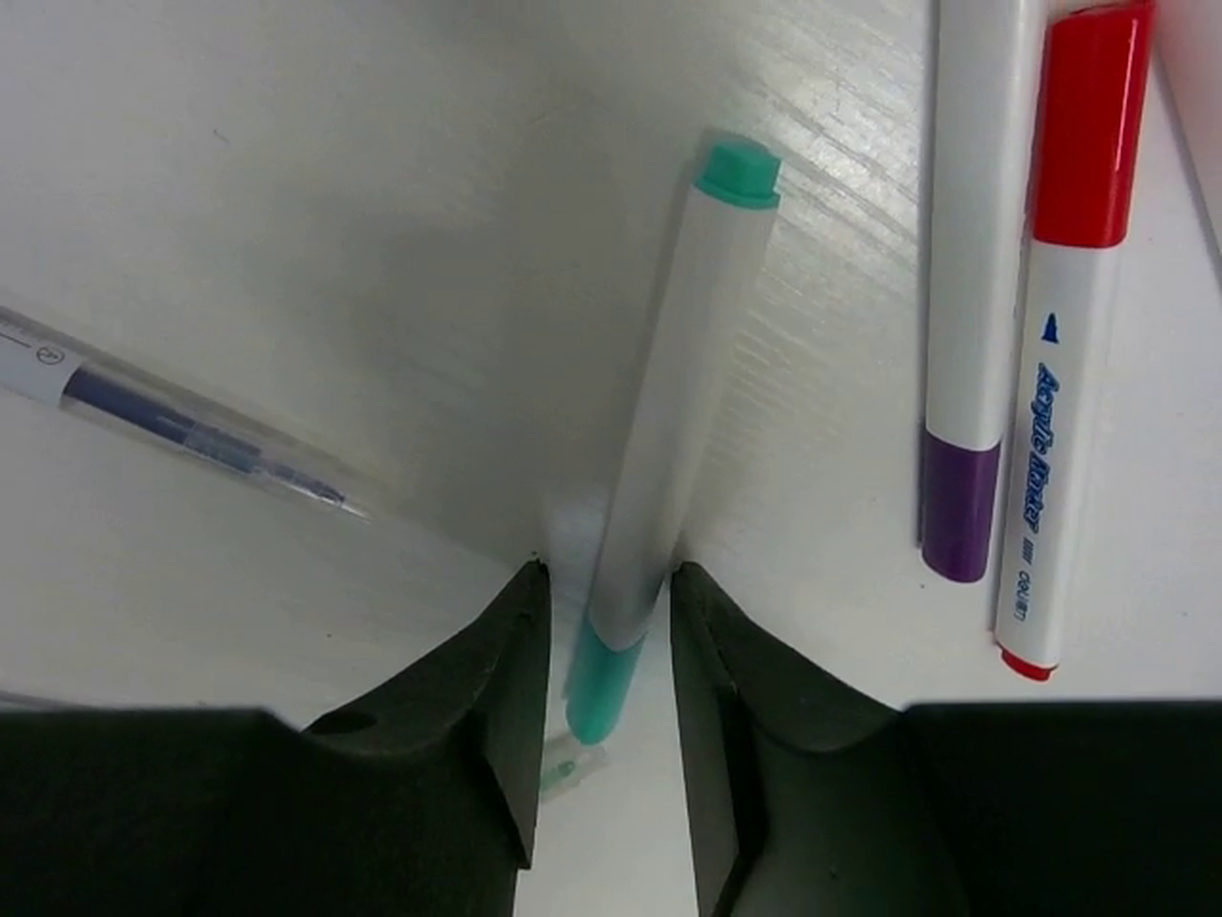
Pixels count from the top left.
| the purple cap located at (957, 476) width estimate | 12 millimeters |
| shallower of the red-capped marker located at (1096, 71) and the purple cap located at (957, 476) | the red-capped marker |
